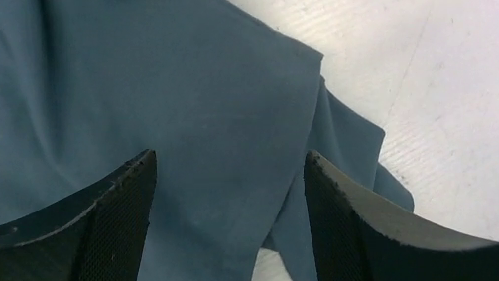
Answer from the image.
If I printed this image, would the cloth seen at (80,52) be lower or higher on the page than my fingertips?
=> higher
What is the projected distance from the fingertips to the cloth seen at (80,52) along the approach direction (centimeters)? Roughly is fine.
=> about 11 cm
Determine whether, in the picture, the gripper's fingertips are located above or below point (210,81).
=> below
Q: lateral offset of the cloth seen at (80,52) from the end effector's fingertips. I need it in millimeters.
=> left 98 mm
